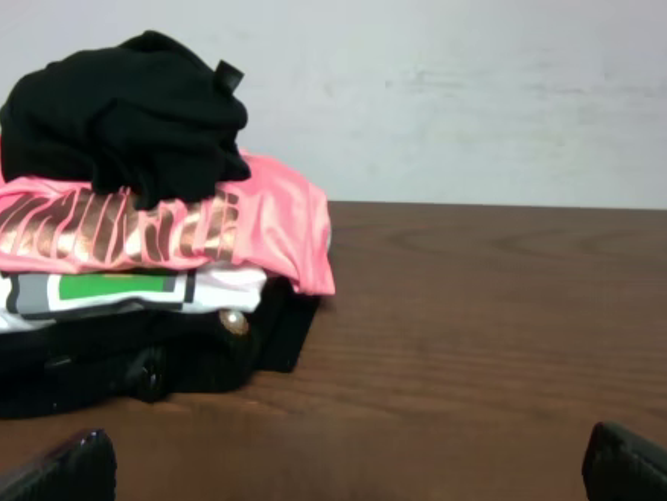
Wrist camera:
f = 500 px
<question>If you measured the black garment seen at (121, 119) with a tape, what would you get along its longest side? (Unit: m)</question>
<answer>about 0.159 metres</answer>
